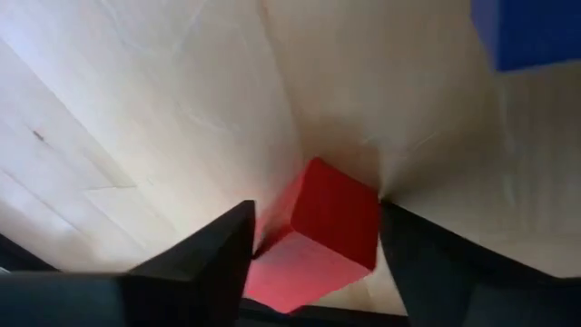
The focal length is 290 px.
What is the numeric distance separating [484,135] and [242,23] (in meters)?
0.068

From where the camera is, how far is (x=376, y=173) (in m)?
0.094

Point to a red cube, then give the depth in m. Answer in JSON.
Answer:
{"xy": [320, 238], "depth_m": 0.083}

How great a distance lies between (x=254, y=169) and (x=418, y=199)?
0.187 feet

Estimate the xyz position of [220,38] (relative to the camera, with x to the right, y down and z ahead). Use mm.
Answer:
(-19, -34, 77)

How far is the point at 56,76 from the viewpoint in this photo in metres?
0.103

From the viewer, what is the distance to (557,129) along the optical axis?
6.9cm

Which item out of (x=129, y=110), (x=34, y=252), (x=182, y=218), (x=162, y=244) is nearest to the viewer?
(x=129, y=110)

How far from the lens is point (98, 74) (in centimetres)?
9.7

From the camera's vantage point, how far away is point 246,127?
95 mm

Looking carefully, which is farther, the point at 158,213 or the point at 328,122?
the point at 158,213

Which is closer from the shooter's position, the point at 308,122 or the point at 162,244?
the point at 308,122

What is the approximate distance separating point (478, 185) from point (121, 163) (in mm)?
137

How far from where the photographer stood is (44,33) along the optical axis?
3.59 inches

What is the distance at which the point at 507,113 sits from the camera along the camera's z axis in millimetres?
70

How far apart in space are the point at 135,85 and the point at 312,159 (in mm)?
63

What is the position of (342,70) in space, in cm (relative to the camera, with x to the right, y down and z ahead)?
(1.2, -2.4, 7.4)

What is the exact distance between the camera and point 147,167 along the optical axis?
0.125 m
